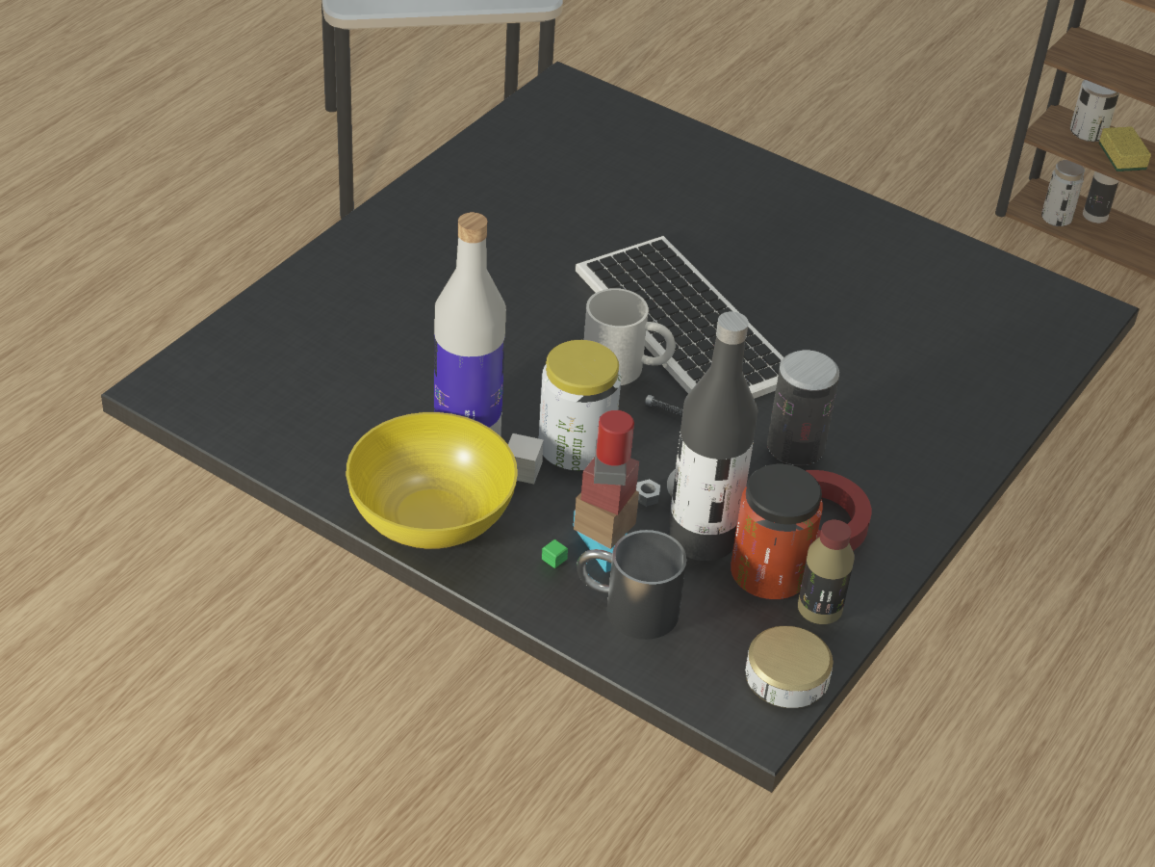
<question>I need the length of the jar at pixel (577, 401). Report lengths in m. Leave out the unit.</question>
<answer>0.15</answer>
<question>How much distance separates the camera from the bolt at pixel (661, 405) in m? Leave out the unit.</question>
<answer>2.27</answer>
<question>how wide would u say the jar at pixel (577, 401) is
Report lengths in m. Leave out the unit.</question>
<answer>0.08</answer>
